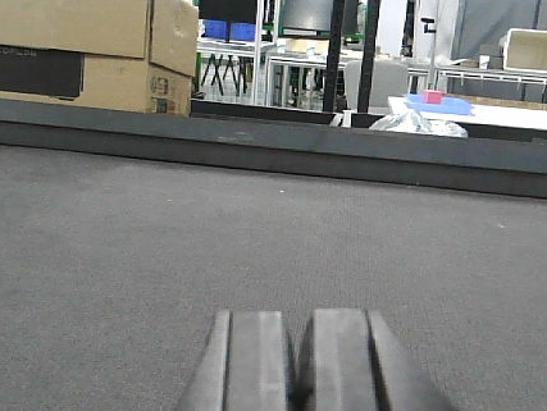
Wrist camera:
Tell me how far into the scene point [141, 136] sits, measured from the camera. 1.009 metres
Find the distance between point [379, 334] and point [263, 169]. 0.895 metres
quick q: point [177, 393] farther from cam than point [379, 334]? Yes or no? Yes
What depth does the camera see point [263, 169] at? 0.993 metres
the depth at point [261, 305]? 0.539 metres
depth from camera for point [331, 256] 0.660 metres
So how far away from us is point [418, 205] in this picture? 0.858 metres
